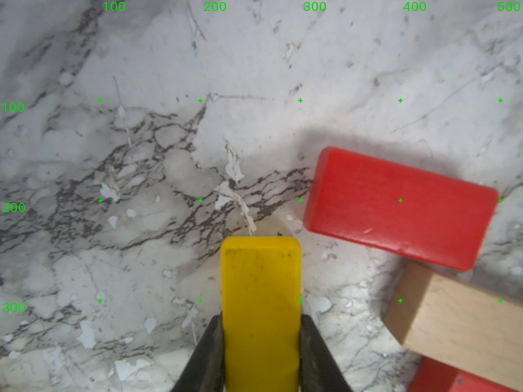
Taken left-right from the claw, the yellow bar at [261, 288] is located 0.2 cm right.
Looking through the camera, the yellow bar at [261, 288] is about 8.1 cm away.
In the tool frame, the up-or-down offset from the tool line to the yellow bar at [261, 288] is 2.4 cm up.
